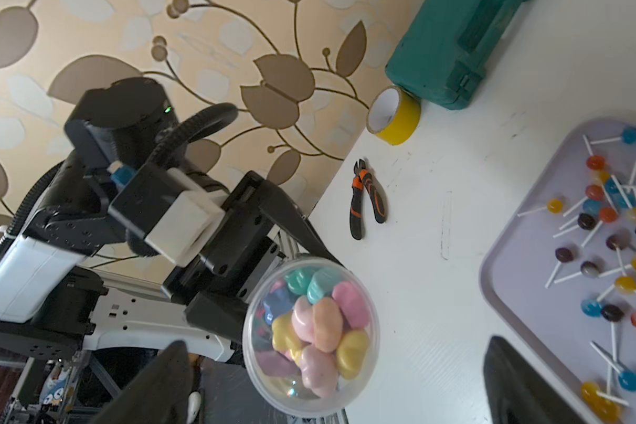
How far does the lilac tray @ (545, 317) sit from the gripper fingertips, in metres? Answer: Around 0.331 meters.
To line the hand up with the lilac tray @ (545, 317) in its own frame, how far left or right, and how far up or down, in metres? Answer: Right: 0.205 meters; down: 0.188 meters.
